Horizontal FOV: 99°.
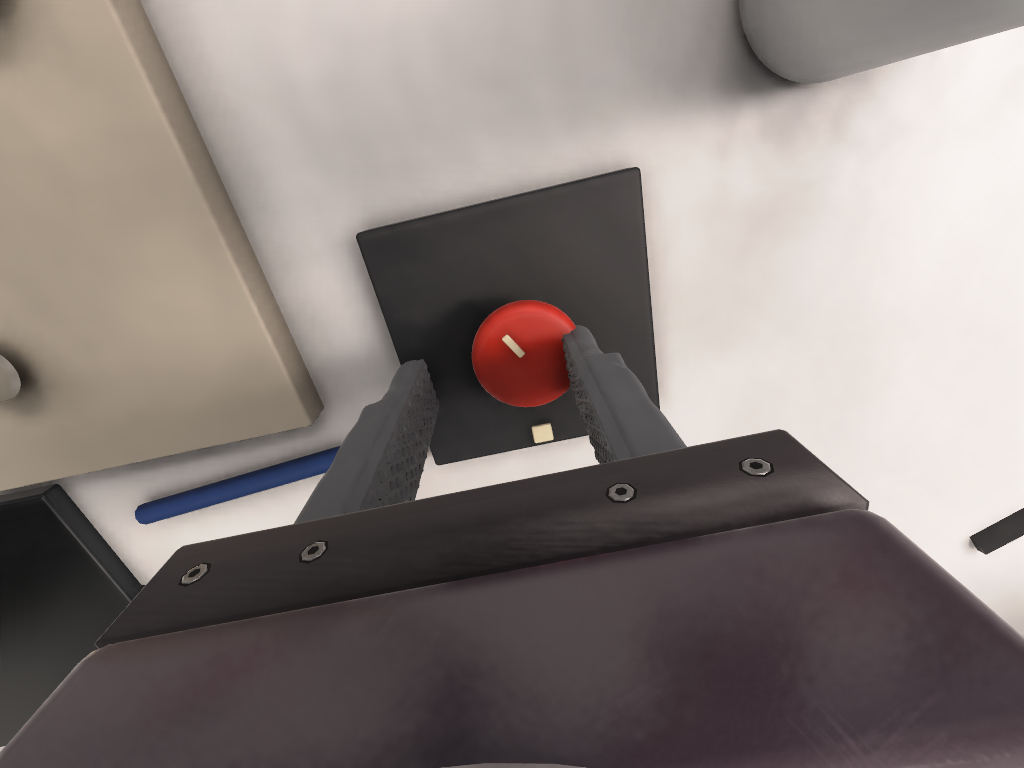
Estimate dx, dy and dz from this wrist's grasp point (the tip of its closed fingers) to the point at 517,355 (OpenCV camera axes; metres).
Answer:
(0.008, -0.005, -0.013)

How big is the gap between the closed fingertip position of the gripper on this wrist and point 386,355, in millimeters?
65

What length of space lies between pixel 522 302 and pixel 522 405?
44 mm

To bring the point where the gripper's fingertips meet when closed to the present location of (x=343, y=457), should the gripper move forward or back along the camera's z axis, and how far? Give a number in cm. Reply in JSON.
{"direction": "back", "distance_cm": 6.6}

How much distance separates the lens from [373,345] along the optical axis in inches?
8.45

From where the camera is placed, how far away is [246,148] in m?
0.178

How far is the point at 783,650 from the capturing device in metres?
0.042

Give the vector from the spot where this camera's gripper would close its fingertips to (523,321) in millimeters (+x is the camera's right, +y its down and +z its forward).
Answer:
(11, -18, -17)

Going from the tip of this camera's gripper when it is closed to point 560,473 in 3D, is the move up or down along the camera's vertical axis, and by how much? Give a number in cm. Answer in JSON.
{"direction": "down", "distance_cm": 2.2}

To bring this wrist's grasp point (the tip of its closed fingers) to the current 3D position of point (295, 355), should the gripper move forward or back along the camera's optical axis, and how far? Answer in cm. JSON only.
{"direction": "forward", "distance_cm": 2.5}

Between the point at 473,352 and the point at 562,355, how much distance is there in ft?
0.118

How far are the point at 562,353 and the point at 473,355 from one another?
0.036m

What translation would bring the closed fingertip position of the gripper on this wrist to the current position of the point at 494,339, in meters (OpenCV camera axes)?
(-0.001, -0.011, -0.014)

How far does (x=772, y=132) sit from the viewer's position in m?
0.182

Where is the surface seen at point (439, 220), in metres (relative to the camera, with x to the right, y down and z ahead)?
(-0.030, -0.067, 0.179)

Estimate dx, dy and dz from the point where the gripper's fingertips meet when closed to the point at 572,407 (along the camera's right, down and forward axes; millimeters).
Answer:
(36, 18, 32)

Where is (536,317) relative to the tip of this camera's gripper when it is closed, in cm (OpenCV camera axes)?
(1.6, -2.0, -1.7)

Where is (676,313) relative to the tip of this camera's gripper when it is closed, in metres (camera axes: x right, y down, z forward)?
(0.087, -0.028, 0.028)

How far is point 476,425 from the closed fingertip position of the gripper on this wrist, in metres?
0.045

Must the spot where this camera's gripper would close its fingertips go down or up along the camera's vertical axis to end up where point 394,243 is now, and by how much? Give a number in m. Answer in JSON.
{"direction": "up", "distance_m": 0.053}
